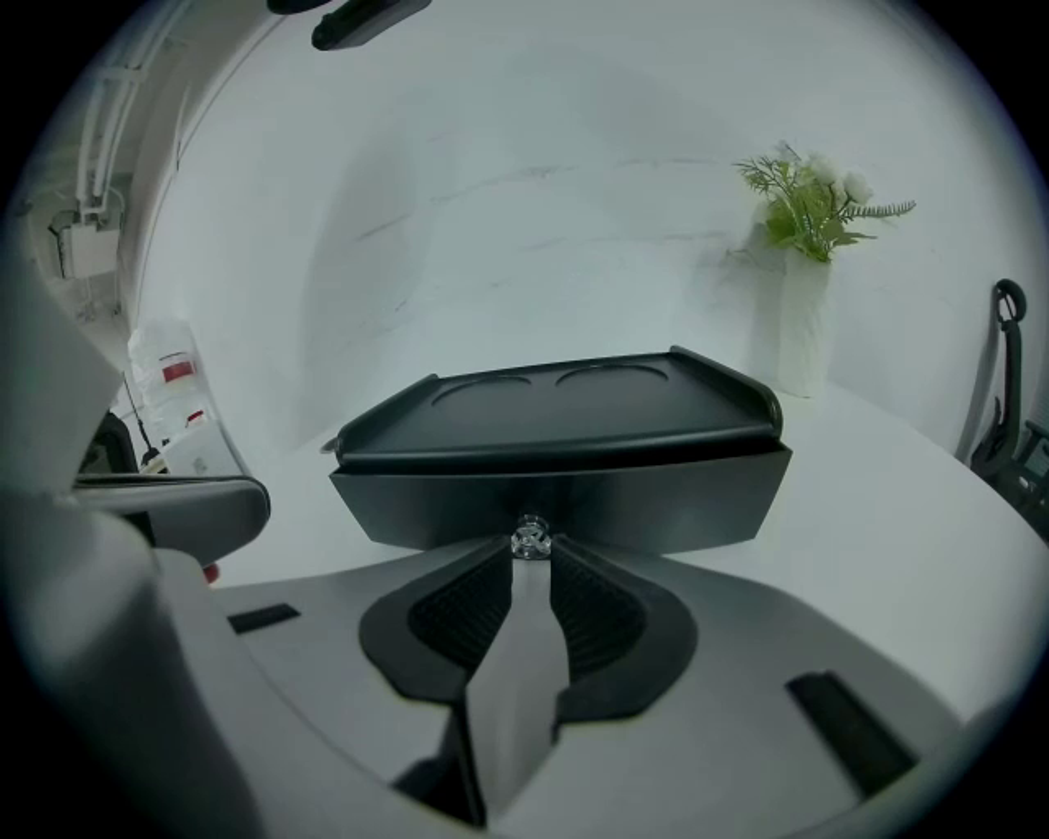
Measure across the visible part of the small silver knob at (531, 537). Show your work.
Real size ≈ 1.8 cm
Edge pixels: (531, 515), (531, 559)
Size in the image = 559 − 515 = 44 px
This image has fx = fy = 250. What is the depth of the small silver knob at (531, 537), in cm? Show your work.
Depth = focal length × real size ÷ size in the image = 250 × 1.8 ÷ 44 = 10.2 cm
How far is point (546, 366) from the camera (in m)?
0.206
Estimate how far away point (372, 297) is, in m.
0.332
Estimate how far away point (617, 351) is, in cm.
31.4
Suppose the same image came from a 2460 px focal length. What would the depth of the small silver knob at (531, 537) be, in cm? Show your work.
Depth = focal length × real size ÷ size in the image = 2460 × 1.8 ÷ 44 = 100.6 cm
